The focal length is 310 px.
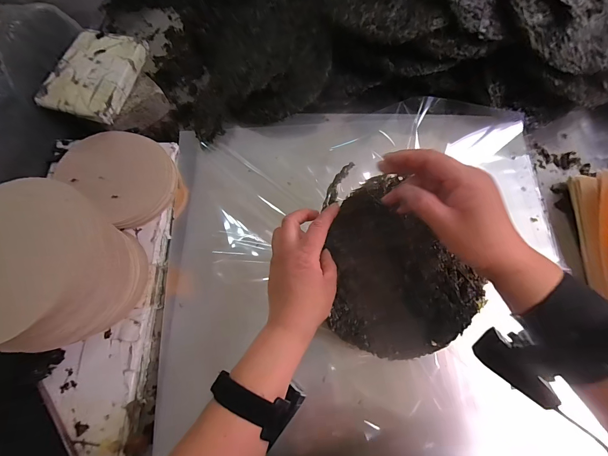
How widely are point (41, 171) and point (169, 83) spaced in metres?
0.238

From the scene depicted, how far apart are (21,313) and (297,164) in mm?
393

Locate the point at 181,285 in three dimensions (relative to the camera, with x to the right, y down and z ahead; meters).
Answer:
(-0.162, 0.076, 0.410)

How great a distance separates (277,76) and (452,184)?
329mm

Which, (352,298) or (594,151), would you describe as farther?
(594,151)

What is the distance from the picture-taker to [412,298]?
0.346 metres

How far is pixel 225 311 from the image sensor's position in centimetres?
40.6

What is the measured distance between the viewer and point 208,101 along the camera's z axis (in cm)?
48.1

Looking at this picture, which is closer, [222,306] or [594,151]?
[222,306]

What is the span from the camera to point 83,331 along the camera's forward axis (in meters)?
0.324

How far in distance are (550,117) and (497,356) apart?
42.4 cm

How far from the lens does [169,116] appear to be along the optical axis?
1.685 ft

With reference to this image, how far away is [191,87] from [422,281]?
48.3 cm

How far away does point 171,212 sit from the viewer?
17.64 inches

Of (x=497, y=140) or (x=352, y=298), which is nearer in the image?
(x=352, y=298)

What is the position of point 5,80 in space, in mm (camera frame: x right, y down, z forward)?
(-385, -191, 399)

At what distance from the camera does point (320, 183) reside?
481mm

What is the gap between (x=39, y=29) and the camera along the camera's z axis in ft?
1.440

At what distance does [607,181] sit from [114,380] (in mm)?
686

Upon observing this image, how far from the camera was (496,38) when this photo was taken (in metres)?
0.423

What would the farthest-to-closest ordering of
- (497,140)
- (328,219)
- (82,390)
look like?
(497,140) > (82,390) > (328,219)

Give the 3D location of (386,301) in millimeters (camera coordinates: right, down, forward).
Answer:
(93, 83, 348)

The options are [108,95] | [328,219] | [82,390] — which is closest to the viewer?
[328,219]
